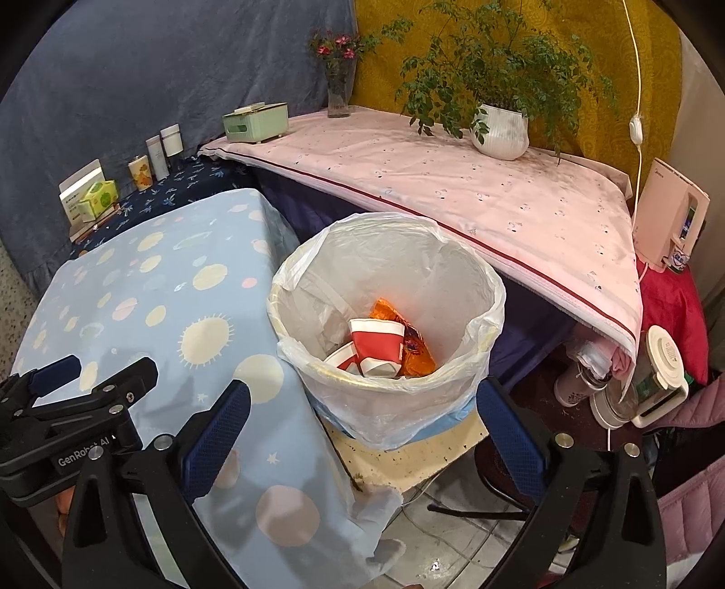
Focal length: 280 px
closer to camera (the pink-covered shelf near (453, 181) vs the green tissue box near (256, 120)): pink-covered shelf
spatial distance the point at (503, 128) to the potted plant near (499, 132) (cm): 1.6
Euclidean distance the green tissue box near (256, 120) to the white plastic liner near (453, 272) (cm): 70.6
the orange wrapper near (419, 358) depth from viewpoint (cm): 42.5
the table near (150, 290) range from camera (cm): 31.9
